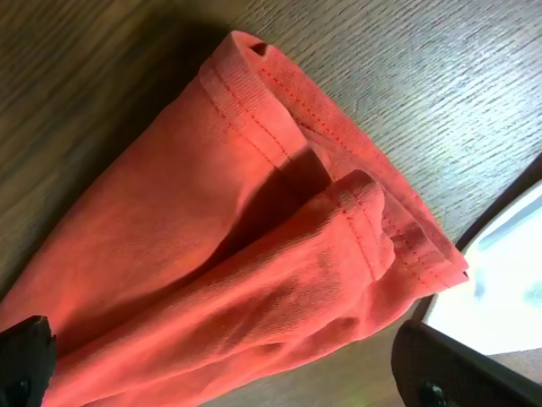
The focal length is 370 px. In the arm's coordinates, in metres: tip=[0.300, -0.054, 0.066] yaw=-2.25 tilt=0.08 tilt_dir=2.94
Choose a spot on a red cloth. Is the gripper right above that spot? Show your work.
Red cloth: pixel (247, 244)
Going straight down, the gripper lands at: (219, 222)
Gap right in the picture ≈ 0.011 m
Gap up in the picture ≈ -0.012 m
Picture right, in the arm's axes = (cos(yaw), sin(yaw)) = (cos(-2.25), sin(-2.25)) = (-0.628, -0.778)
Picture up, in the arm's axes = (-sin(yaw), cos(yaw)) = (0.778, -0.628)
Move = gap right × picture right + gap up × picture up = 0.011 × (-0.628, -0.778) + (-0.012) × (0.778, -0.628) = (-0.016, -0.001) m
Target = tip + move = (0.300, -0.054) + (-0.016, -0.001) = (0.284, -0.055) m
Distance to move = √((-0.016)² + (-0.001)²) = 0.016 m
Lined up (within 0.02 m)? 0.016 < 0.02, so yes
